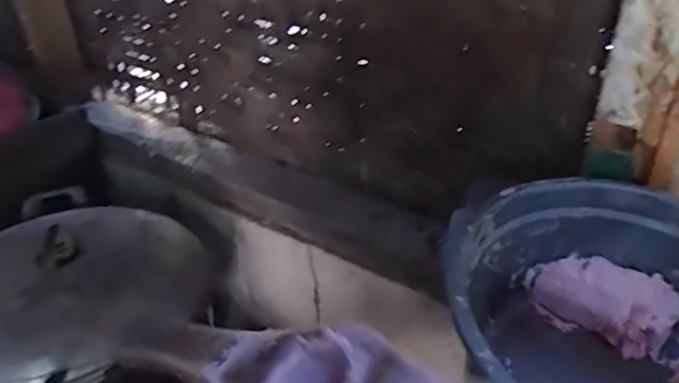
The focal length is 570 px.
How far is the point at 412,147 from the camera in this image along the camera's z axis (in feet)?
3.514

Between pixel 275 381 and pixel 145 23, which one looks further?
pixel 145 23

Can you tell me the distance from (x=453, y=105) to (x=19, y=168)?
85.5cm

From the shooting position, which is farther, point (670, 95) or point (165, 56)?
point (165, 56)

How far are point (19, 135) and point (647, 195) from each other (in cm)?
118.7

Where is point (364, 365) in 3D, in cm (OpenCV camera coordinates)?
(1.4, 8.3, 28.3)

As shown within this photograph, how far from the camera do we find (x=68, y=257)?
1050 mm

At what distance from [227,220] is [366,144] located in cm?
43.5

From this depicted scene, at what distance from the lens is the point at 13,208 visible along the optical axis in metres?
1.244

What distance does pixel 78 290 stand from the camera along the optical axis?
0.996m

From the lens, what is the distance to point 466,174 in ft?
3.336

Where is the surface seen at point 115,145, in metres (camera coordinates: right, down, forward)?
(-0.475, -0.104, 1.336)

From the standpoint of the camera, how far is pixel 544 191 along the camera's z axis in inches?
27.29

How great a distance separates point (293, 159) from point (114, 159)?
1.234 feet

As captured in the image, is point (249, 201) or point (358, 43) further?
point (249, 201)

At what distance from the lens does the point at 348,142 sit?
116.6cm

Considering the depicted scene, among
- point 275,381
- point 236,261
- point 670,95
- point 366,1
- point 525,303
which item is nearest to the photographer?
point 275,381

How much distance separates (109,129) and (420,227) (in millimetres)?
815

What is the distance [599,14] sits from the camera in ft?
2.423

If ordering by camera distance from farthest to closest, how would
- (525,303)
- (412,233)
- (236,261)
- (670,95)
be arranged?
1. (236,261)
2. (412,233)
3. (525,303)
4. (670,95)

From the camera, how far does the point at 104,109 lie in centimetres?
155.6

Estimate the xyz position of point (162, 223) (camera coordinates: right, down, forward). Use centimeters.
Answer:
(-33.0, 5.8, 117.6)

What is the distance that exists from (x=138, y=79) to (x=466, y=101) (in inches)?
37.39
